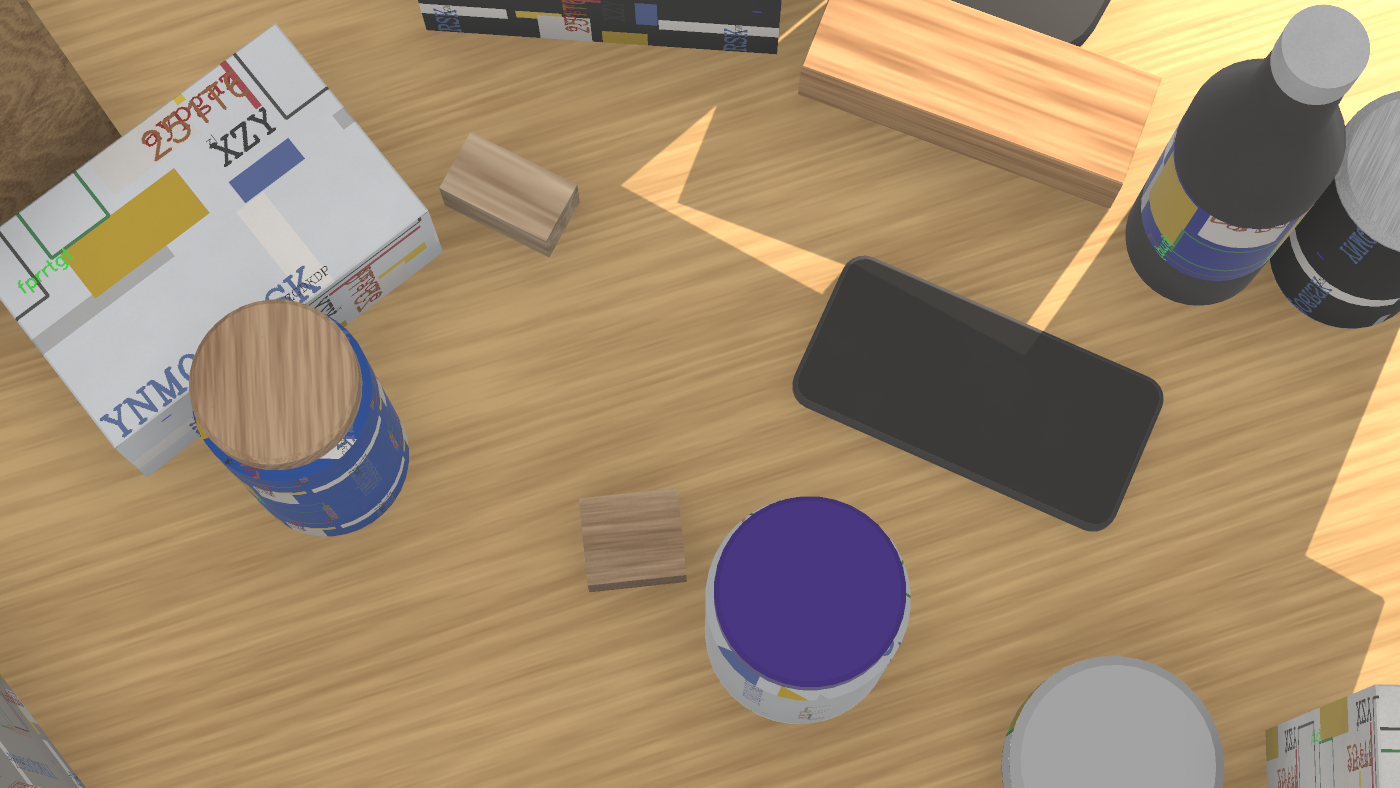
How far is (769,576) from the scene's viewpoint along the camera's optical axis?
931 millimetres

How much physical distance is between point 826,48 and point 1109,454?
0.207m

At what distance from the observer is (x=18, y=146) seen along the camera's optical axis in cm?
100.0

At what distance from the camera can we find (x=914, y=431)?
105.6 centimetres

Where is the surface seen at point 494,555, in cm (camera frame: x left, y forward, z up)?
(8.5, 105.3, -6.7)

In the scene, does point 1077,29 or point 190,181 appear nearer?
point 190,181

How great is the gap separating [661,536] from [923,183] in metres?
0.193

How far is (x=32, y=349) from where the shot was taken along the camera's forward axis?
107.3 centimetres

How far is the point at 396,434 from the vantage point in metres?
1.013

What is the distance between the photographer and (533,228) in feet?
3.473

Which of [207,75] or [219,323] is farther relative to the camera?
[207,75]

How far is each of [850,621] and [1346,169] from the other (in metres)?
0.256

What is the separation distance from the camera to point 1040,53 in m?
1.064

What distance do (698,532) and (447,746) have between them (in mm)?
135

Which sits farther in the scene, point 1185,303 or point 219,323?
point 1185,303

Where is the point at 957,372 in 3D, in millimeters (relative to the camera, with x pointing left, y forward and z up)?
(-108, 1062, 9)

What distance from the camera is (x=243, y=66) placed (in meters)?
1.035
